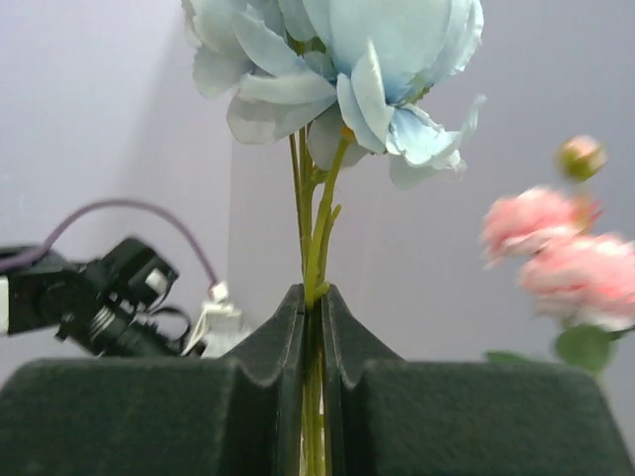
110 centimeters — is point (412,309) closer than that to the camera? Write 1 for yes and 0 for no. 1
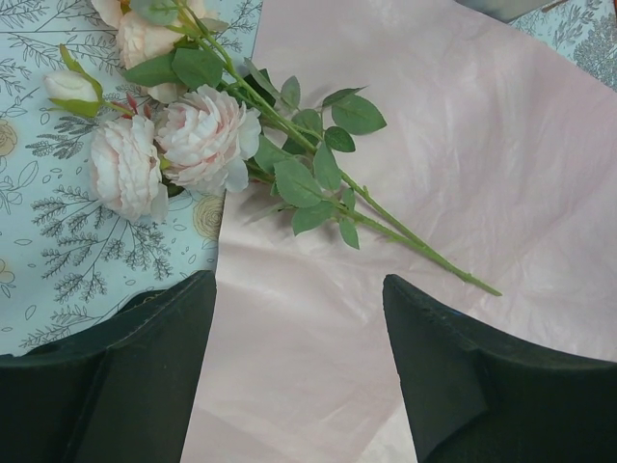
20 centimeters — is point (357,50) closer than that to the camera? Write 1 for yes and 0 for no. 0
